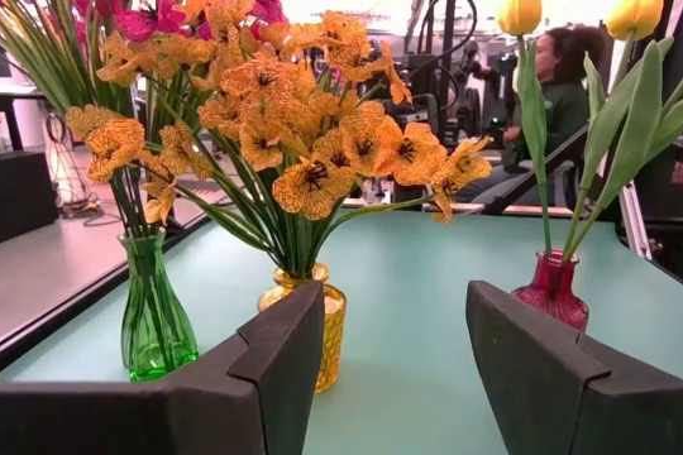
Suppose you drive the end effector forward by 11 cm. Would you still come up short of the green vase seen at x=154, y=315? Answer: yes
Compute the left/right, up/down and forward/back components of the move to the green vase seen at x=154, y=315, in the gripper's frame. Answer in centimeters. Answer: The hand-frame displacement from the fingertips to the green vase seen at x=154, y=315 is 19 cm left, 13 cm down and 21 cm forward.
